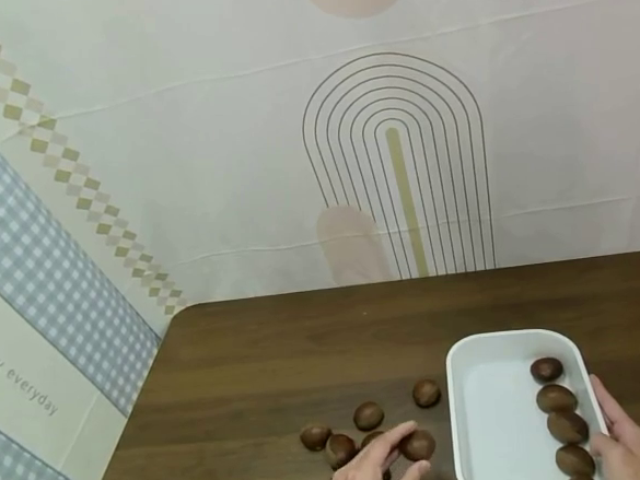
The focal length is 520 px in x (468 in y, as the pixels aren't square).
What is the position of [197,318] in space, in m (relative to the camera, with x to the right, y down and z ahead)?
(-0.209, 0.150, 0.931)

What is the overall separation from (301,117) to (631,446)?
1.850ft

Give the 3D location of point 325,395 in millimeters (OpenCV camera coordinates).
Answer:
(8, 242, 733)

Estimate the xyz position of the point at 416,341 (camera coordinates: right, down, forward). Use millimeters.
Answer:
(144, 169, 769)

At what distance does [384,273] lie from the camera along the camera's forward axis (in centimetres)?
88.0

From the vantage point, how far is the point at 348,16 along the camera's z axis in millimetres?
596

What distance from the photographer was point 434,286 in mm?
859

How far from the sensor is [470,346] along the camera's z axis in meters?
0.667

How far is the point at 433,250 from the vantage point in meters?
0.833

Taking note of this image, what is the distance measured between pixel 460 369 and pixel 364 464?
242mm

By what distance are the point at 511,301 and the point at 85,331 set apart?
2.013 feet

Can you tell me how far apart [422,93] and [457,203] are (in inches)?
7.79

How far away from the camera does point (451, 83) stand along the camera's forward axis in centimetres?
64.2

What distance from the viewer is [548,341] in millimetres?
635

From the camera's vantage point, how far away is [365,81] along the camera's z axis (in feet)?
2.157

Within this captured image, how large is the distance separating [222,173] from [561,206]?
0.501m

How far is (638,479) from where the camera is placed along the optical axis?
1.460 feet

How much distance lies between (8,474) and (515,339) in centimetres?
59.8
